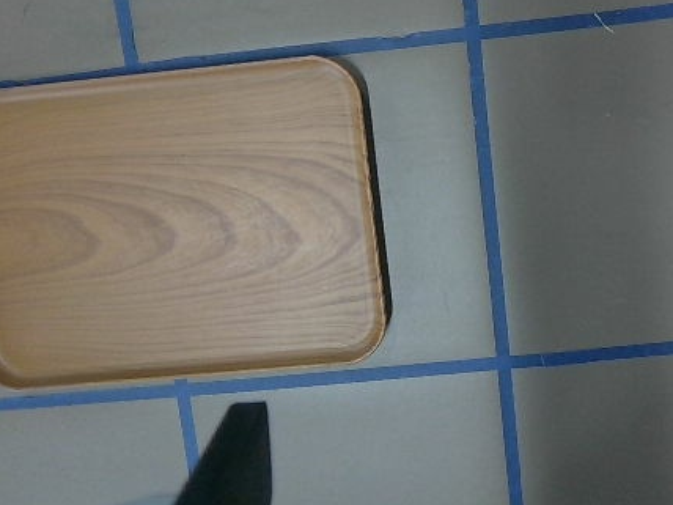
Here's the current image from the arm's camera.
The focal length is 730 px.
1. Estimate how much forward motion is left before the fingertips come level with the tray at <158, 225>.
0.368 m
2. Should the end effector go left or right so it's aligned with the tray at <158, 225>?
Left
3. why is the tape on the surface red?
The tape isn't red, it's blue.
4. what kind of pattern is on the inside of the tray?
curved wood grain
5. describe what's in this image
A wood-look tray with rounded corners sits on a grey surface marked with a grid of tape, with a dark gripper part poking in at the bottom edge.
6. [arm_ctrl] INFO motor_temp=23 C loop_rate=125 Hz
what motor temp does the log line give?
23 C
